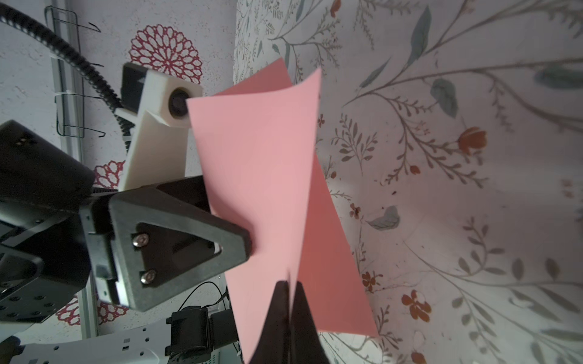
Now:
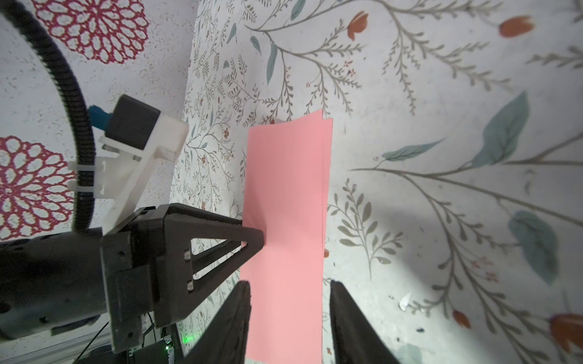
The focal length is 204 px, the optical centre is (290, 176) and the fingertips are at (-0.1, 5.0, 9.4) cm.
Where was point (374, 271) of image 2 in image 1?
[364, 168]
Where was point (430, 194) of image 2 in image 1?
[388, 97]
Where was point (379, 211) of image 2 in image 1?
[362, 125]
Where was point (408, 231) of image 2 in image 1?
[379, 129]
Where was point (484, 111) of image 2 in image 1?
[409, 27]
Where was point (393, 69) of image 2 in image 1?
[358, 26]
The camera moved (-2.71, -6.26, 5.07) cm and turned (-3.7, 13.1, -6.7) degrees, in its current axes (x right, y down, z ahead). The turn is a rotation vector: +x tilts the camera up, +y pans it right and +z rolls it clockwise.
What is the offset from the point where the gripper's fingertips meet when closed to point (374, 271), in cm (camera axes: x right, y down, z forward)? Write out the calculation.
In image 1: (364, 168)
Lens distortion: small
With the camera's turn undone = (364, 168) rotated by (3.7, -13.1, 6.7) degrees = (316, 161)
Shift in y = 161 − 271 = -110 px
Pixels from centre = 161 − 176 = -15 px
Depth = (focal length × move down − pixels from centre × move ahead) ÷ shift = (204 × (-6.26) − (-15) × 5.07) ÷ (-110) = (-1277.04 − (-76.05)) ÷ (-110) = -1200.99 ÷ (-110) = 10.9 cm
Right of the camera ≈ 4.5 cm
Down from the camera ≈ 4.7 cm
Offset = (right, down, depth) − fingertips = (4.5, 4.7, 10.9) − (-0.1, 5.0, 9.4) = (4.6, -0.3, 1.5) cm
Between the fingers? maybe
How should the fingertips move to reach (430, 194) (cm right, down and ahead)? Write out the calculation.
In image 1: (388, 97)
Lens distortion: small
With the camera's turn undone = (388, 97) rotated by (3.7, -13.1, 6.7) degrees = (346, 98)
Shift in y = 98 − 194 = -96 px
Pixels from centre = 98 − 176 = -78 px
Depth = (focal length × move down − pixels from centre × move ahead) ÷ shift = (204 × (-6.26) − (-78) × 5.07) ÷ (-96) = (-1277.04 − (-395.46)) ÷ (-96) = -881.58 ÷ (-96) = 9.2 cm
Right of the camera = (x − centre x) × depth ÷ focal length = (430 − 290) × 9.2 ÷ 204 = 6.3 cm
Down from the camera = (y − centre y) × depth ÷ focal length = (194 − 176) × 9.2 ÷ 204 = 0.8 cm
Offset = (right, down, depth) − fingertips = (6.3, 0.8, 9.2) − (-0.1, 5.0, 9.4) = (6.4, -4.2, -0.2) cm
Between the fingers? no
